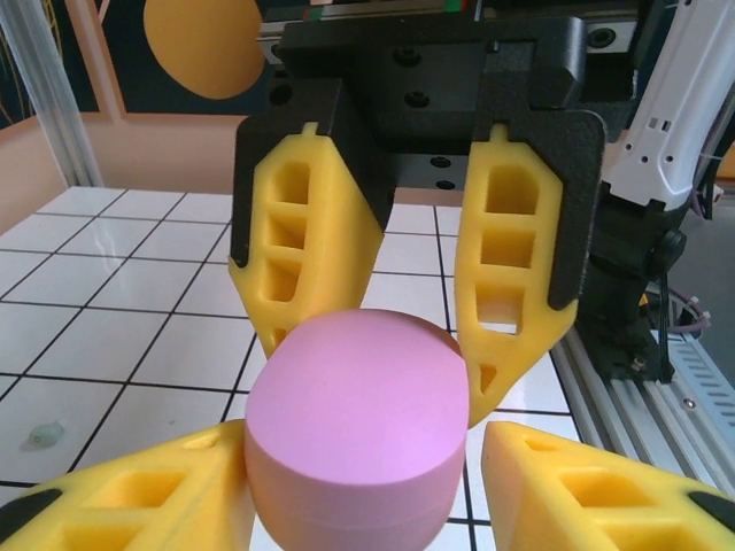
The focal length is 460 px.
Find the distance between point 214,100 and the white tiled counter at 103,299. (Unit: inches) 14.4 in
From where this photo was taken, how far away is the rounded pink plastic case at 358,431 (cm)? 7.1 cm
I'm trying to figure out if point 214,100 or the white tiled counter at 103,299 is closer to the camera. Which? the white tiled counter at 103,299
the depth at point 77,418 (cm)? 38.0 cm
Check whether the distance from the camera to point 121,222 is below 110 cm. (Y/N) Y
